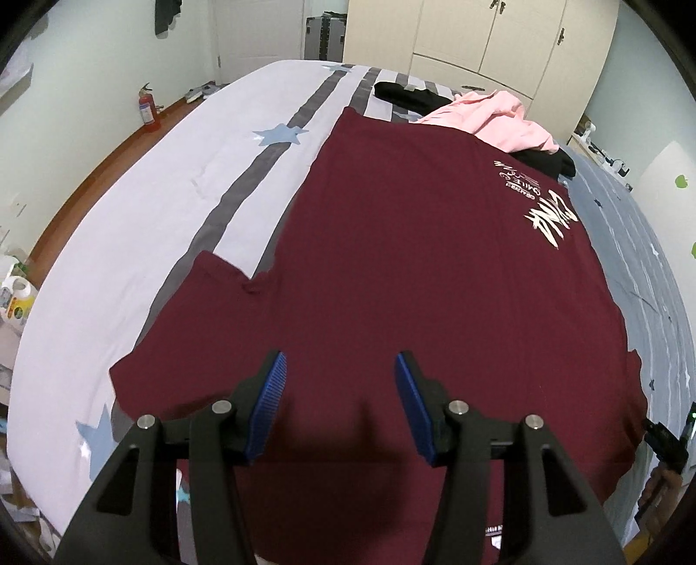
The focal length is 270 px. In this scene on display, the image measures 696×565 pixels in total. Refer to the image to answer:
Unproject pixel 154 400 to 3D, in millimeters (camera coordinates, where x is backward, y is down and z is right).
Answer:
(-183, 107, -169)

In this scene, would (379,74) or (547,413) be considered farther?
(379,74)

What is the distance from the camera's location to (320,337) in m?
0.234

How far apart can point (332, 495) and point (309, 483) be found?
21 millimetres

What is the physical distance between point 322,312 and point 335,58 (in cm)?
171.4

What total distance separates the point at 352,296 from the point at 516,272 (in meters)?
0.219

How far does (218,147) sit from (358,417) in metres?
0.477

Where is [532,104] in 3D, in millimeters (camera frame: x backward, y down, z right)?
(-1033, -1105, 1187)

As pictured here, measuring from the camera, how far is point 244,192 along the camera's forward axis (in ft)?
1.136

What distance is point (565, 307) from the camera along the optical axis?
0.882 ft

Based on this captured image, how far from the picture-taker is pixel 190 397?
0.192 metres

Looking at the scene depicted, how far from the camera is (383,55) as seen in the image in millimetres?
1081

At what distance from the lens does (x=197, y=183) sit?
35.5 centimetres

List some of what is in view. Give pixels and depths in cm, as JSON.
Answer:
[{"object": "bed", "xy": [144, 208], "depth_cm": 32.8}]

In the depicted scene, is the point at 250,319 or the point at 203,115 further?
the point at 203,115

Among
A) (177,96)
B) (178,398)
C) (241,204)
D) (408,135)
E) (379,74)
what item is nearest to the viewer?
(178,398)

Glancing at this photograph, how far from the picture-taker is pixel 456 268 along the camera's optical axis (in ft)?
0.938

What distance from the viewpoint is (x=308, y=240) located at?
293mm
